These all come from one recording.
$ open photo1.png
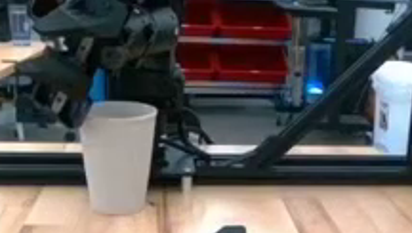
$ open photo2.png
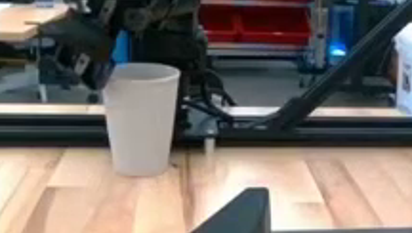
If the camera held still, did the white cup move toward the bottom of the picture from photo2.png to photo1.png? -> Yes
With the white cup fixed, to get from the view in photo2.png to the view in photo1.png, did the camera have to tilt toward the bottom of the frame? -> No
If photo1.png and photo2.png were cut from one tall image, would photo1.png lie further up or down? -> Up
